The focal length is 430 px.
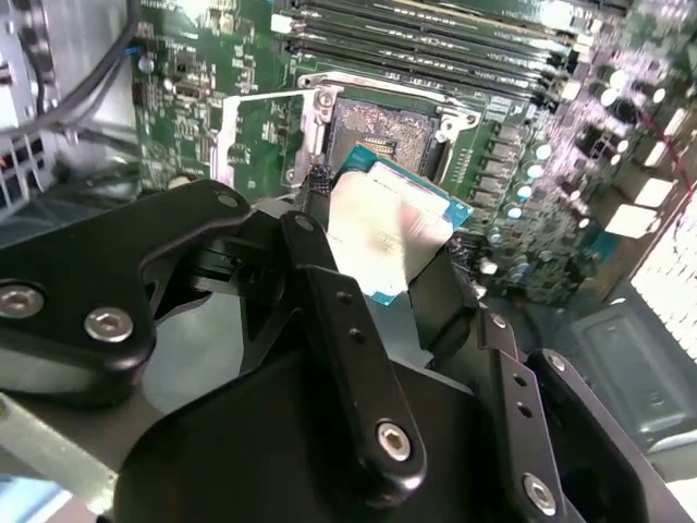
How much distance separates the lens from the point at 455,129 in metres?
0.24

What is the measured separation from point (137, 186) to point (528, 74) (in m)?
0.25

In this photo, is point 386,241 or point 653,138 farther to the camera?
point 653,138

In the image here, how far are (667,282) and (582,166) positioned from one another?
8.0 cm

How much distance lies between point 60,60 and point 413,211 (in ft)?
0.78

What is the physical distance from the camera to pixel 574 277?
29.0 cm

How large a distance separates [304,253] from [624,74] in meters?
0.22

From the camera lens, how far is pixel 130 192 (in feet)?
0.98

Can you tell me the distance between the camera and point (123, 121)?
0.27 m

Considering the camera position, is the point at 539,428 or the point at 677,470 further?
the point at 677,470

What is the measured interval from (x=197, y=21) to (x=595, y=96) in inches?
8.48

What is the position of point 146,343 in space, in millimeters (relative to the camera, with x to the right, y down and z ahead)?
(-29, 12, 62)

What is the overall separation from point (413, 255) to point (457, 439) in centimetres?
8.3

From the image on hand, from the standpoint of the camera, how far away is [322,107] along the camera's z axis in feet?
0.78

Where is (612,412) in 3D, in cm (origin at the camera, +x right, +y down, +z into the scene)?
(13.5, 7.8, 21.7)

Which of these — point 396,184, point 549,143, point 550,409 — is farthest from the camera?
point 549,143

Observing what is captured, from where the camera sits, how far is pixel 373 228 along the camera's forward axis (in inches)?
5.74

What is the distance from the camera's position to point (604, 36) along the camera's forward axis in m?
0.22

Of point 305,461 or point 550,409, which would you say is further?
point 550,409

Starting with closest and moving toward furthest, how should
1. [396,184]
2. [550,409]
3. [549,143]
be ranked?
1. [550,409]
2. [396,184]
3. [549,143]

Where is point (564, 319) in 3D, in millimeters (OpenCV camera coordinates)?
(143, 40, 281)

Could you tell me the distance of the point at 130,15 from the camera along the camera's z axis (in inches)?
8.19

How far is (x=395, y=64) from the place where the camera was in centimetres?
22.7
